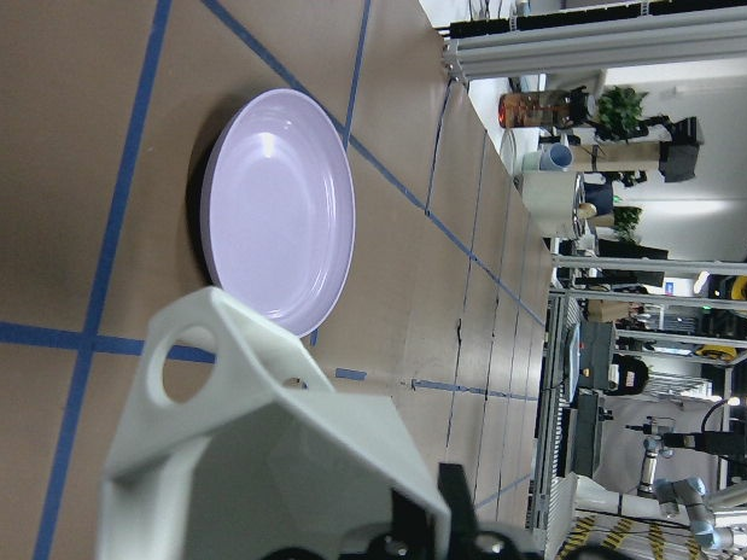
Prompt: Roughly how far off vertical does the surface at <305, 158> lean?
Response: Approximately 77°.

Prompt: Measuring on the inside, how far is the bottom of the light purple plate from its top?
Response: Approximately 2.3 cm.

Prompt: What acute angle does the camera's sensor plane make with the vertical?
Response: Approximately 26°.

